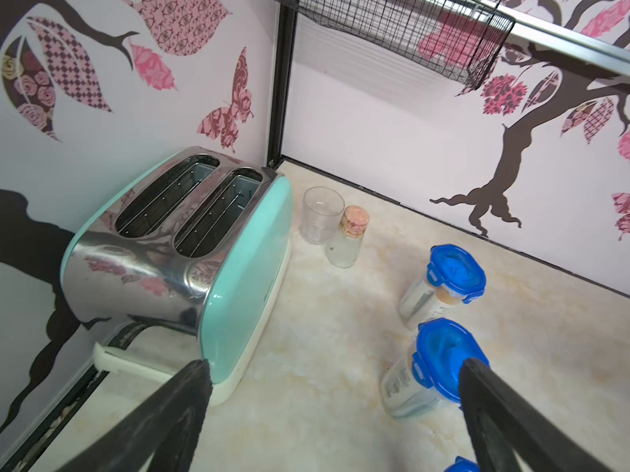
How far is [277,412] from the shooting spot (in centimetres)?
35.5

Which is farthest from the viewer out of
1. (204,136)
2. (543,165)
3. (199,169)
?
(543,165)

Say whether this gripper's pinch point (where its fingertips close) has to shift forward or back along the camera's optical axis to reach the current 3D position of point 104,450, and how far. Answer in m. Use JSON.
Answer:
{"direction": "back", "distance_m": 0.034}

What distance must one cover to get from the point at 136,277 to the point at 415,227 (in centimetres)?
58.5

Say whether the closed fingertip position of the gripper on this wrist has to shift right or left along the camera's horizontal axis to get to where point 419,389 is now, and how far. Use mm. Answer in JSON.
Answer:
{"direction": "right", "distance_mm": 114}

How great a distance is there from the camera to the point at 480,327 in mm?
502

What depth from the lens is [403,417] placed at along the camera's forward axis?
14.11 inches

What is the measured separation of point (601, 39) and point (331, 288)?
0.642 meters

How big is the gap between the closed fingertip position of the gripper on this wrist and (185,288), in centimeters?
19.4

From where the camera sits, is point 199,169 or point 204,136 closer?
point 199,169

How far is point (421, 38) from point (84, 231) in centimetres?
61.6

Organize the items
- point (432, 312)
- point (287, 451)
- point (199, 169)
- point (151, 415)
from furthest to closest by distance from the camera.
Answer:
1. point (432, 312)
2. point (199, 169)
3. point (287, 451)
4. point (151, 415)

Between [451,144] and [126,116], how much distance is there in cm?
63.3

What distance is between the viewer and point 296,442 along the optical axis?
33.9cm

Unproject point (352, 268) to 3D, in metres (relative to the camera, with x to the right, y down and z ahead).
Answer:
(0.079, 0.060, 0.535)

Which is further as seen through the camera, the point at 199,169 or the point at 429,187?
the point at 429,187

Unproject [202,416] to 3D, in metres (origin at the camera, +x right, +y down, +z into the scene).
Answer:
(-0.039, 0.059, 0.097)

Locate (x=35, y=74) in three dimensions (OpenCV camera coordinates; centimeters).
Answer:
(-22.5, -12.3, 22.4)

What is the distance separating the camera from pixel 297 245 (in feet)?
1.792

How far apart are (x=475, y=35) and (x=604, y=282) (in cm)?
74.6

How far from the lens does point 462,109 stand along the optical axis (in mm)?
567

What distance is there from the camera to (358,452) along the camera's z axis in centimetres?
34.3

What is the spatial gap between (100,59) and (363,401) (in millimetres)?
487

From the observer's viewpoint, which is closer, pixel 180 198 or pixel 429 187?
pixel 180 198

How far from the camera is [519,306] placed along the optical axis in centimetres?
55.6

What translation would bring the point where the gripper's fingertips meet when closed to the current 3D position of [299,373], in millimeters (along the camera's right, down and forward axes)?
(-27, 138, 294)

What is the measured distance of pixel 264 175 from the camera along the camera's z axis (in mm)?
357
